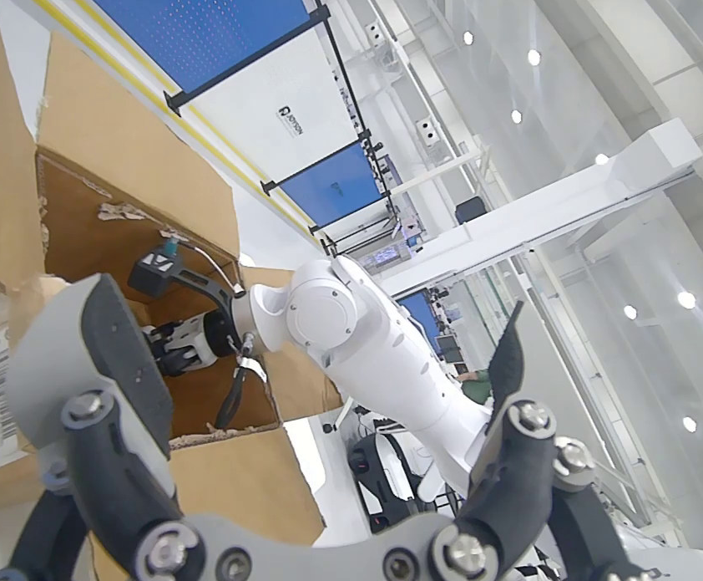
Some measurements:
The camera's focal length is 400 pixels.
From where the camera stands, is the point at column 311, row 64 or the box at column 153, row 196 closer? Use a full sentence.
Of the point at column 311, row 64 and the box at column 153, row 196, the camera is closer to the box at column 153, row 196.
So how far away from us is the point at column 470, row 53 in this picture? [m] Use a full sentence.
The point at column 470, row 53 appears at a camera distance of 7.82m.
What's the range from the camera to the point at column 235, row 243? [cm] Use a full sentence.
The z-distance from the camera to the point at column 235, row 243 is 56cm.
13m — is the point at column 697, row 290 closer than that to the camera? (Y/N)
Y.
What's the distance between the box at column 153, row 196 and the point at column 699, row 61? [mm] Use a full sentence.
The box at column 153, row 196 and the point at column 699, row 61 are 8199mm apart.
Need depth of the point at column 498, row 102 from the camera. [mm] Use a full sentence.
The point at column 498, row 102 appears at a camera distance of 7922mm.
